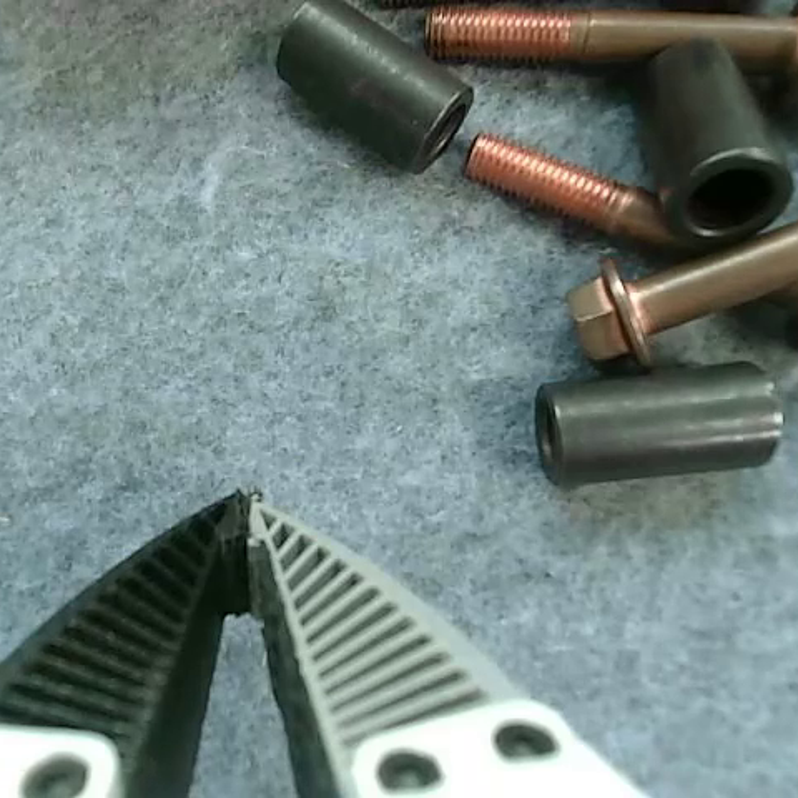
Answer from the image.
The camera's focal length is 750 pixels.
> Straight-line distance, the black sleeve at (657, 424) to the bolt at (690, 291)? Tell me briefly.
Just about 0.9 in.
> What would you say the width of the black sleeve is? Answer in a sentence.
It's about 0.7 in across.
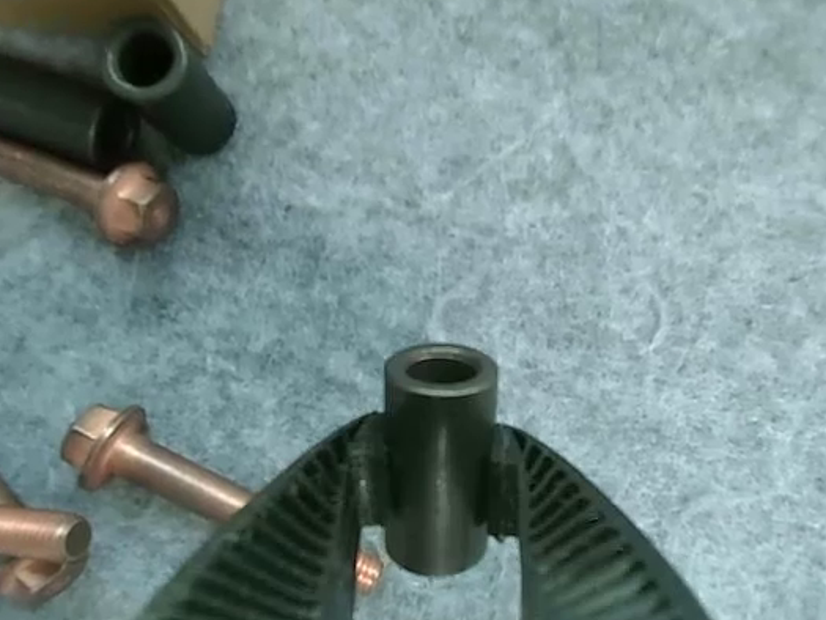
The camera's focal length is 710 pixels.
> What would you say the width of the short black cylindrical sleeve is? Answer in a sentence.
It's about 0.6 in across.
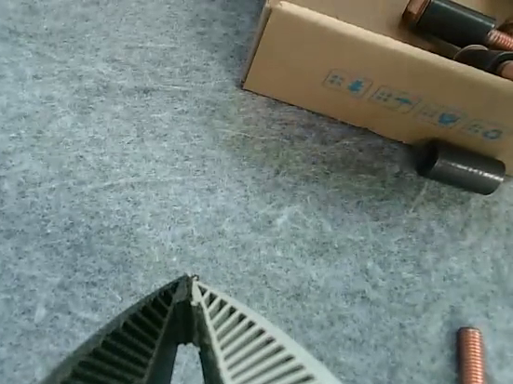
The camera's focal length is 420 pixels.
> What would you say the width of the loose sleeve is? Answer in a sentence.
It's about 0.7 in across.
